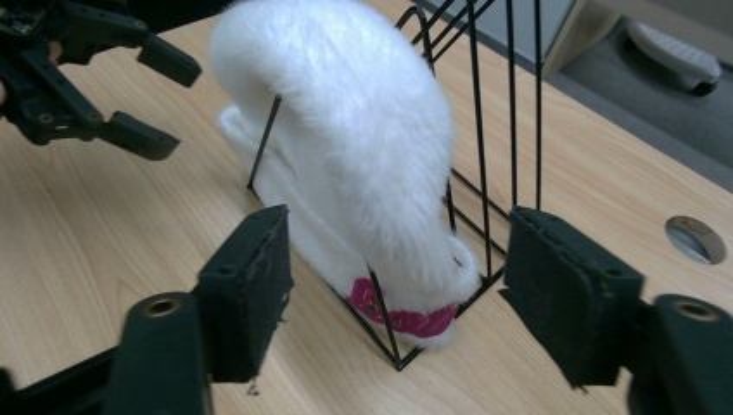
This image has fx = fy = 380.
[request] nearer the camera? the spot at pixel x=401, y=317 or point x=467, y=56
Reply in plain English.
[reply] Of point x=467, y=56 and the spot at pixel x=401, y=317, the one nearer the lens is the spot at pixel x=401, y=317.
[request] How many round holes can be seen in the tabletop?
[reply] There is one round hole in the tabletop.
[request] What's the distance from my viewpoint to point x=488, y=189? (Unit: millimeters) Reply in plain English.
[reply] The camera is separated from point x=488, y=189 by 343 millimeters.
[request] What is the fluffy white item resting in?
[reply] A black wire rack
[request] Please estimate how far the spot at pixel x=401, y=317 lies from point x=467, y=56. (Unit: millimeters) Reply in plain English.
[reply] The actual distance between the spot at pixel x=401, y=317 and point x=467, y=56 is close to 362 millimeters.
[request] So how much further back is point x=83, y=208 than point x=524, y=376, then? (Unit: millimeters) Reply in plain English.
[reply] How much farther point x=83, y=208 is than point x=524, y=376 from the camera: 52 millimeters.
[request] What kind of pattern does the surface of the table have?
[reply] The table has a light wood grain pattern.
